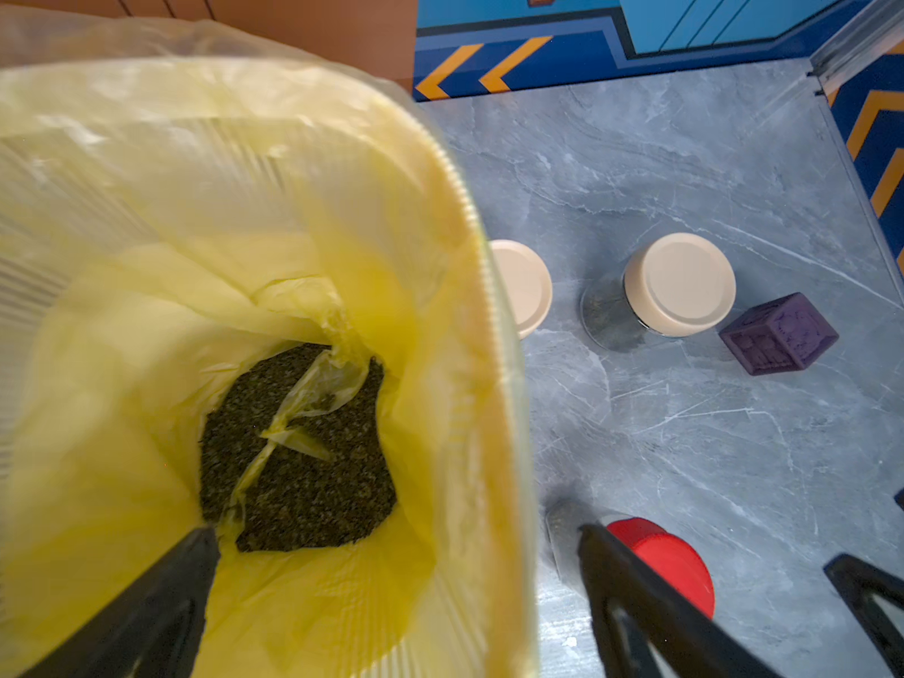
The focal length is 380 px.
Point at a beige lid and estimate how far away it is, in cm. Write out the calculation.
Position in the image: (681, 278)
Edge pixels: (635, 312), (726, 258)
Span in the image = sqrt((726 - 635)**2 + (312 - 258)**2) = 106 px
Real span ~ 8.7 cm
Depth = focal length * real span / span in the image = 380 * 8.7 / 106 = 31.2 cm
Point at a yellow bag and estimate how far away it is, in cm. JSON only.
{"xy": [135, 222], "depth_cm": 18.0}
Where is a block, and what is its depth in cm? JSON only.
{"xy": [779, 337], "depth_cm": 37.5}
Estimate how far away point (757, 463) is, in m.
0.41
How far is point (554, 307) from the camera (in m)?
0.43
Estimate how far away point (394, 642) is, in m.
0.19
